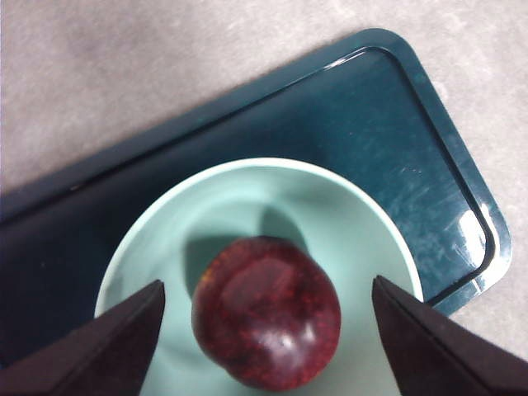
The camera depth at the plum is 136mm.
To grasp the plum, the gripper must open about 61mm.
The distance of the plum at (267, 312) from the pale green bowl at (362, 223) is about 57mm.
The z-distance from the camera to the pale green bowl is 163mm.
